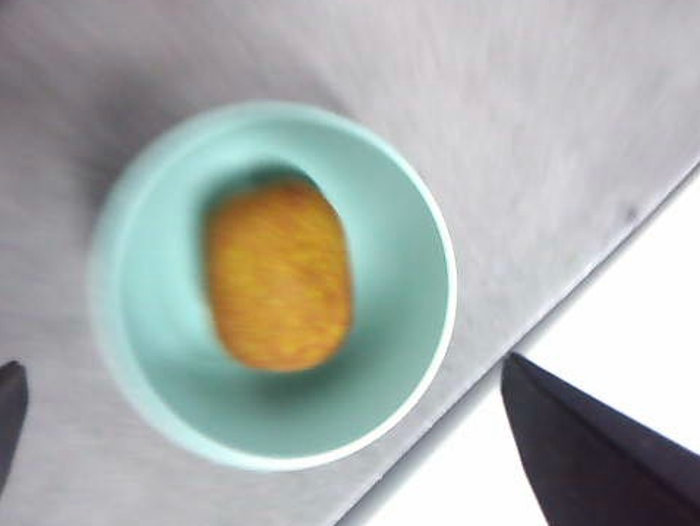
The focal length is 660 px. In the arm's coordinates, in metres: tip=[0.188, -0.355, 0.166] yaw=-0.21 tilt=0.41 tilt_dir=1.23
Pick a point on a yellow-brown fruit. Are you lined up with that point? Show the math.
Yellow-brown fruit: at (278, 274)
Going straight down, the gripper lands at: (253, 316)
Error right in the picture ≈ 0.009 m
Error up in the picture ≈ 0.014 m
Picture right, in the arm's axes = (cos(yaw), sin(yaw)) = (cos(-0.21), sin(-0.21)) = (0.978, -0.208)
Picture up, in the arm's axes = (-sin(yaw), cos(yaw)) = (0.208, 0.978)
Move = error right × picture right + error up × picture up = 0.009 × (0.978, -0.208) + 0.014 × (0.208, 0.978) = (0.012, 0.012) m
Goal = tip + move = (0.188, -0.355) + (0.012, 0.012) = (0.200, -0.343) m
Distance to move = √(0.012² + 0.012²) = 0.017 m
Lined up (within 0.02 m)? 0.017 < 0.02, so yes
